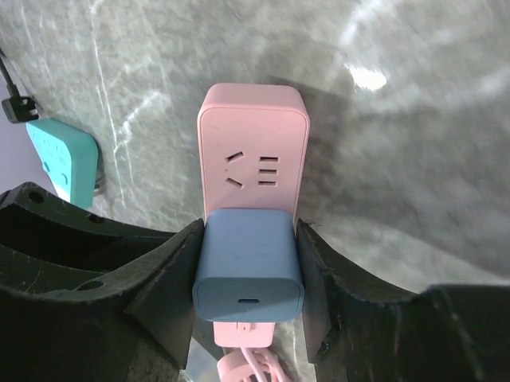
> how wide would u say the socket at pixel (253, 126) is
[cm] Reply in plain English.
Around 4.3 centimetres across.
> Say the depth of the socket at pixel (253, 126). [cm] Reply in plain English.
Depth: 12.1 centimetres.
